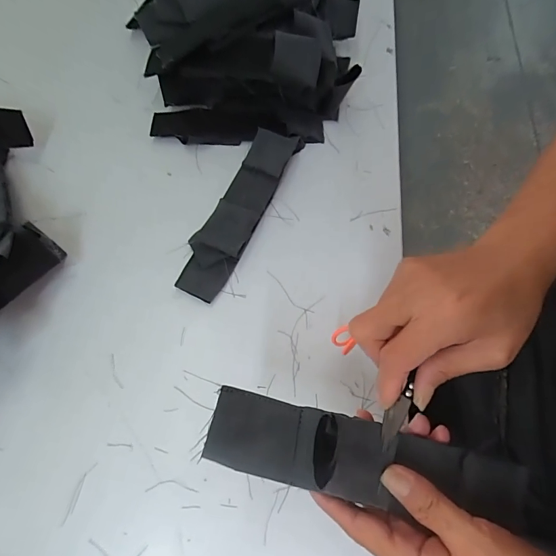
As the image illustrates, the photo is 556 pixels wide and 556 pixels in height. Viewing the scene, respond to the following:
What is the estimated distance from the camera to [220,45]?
0.39m

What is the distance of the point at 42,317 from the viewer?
35.5cm

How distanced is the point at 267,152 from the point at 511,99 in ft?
4.87

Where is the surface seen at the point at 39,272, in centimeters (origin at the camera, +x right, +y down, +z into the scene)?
(-22.0, -0.5, 34.0)

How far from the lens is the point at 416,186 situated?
1326 millimetres

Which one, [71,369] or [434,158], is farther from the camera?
[434,158]

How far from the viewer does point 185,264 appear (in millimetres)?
376

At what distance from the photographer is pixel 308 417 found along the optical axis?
0.23 metres

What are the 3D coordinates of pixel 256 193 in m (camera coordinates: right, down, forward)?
(-0.023, -0.088, 0.395)

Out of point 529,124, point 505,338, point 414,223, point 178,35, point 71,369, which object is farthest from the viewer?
point 529,124

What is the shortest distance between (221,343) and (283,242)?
12.2 cm

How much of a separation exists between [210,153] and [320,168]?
0.13 m

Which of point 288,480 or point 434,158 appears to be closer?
point 288,480

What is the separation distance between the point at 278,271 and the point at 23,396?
263 mm

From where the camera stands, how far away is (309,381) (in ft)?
1.12

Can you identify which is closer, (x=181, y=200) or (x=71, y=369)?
(x=71, y=369)

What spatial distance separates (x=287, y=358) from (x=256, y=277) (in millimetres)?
87

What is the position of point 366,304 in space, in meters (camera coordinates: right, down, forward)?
(0.085, 0.026, 0.369)

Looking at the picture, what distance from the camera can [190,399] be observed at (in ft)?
1.09

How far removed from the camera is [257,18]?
394 mm

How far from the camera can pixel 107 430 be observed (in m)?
0.32

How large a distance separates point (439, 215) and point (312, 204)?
1035 mm

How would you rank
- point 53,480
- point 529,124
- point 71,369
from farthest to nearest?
point 529,124
point 71,369
point 53,480
